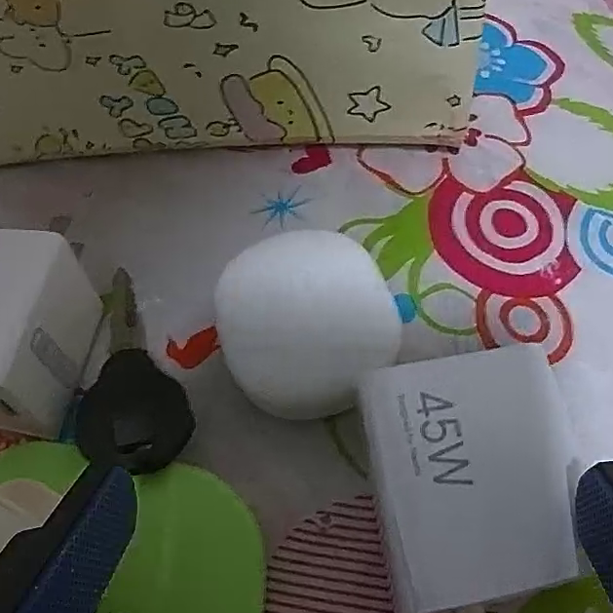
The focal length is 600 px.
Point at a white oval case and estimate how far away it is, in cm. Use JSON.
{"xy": [305, 320], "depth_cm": 15.2}
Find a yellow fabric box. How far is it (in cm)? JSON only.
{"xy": [203, 26], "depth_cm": 16.0}
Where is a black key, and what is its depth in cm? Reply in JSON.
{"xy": [134, 417], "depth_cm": 14.3}
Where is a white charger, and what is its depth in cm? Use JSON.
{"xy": [18, 329], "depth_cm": 13.0}
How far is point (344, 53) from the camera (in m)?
0.170
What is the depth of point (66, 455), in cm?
14.0
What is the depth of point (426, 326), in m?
0.169
